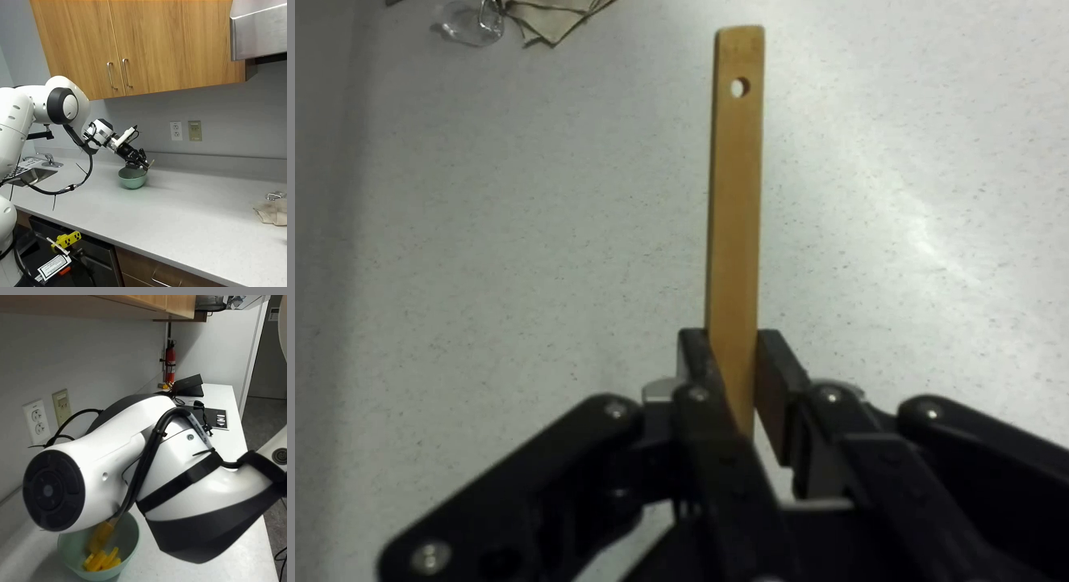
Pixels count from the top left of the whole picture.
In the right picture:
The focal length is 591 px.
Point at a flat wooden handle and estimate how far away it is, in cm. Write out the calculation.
Position in the image: (735, 201)
Edge pixels: (708, 231), (760, 232)
Apparent size = √((760 − 708)² + (232 − 231)²) = 52 px
Physical size ≈ 1.4 cm
Distance = focal length × physical size ÷ apparent size = 591 × 1.4 ÷ 52 = 15.9 cm
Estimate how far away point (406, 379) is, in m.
0.396
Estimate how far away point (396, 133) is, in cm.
55.8
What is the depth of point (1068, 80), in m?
0.353
